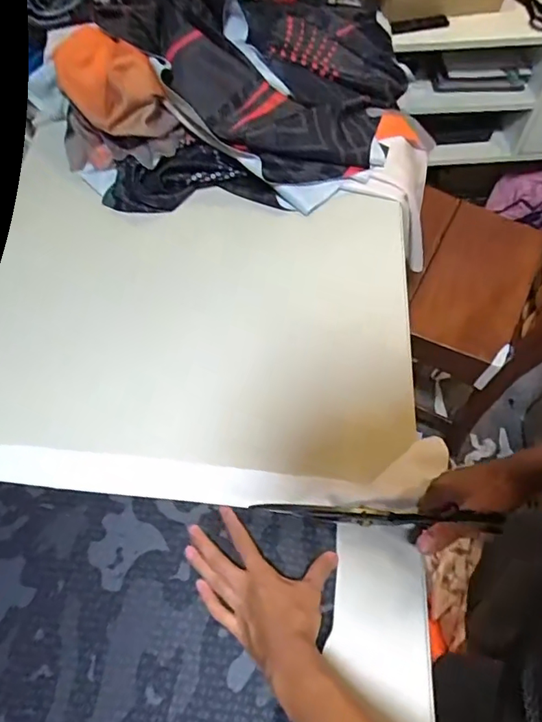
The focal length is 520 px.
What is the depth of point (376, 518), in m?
0.511
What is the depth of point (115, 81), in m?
0.711
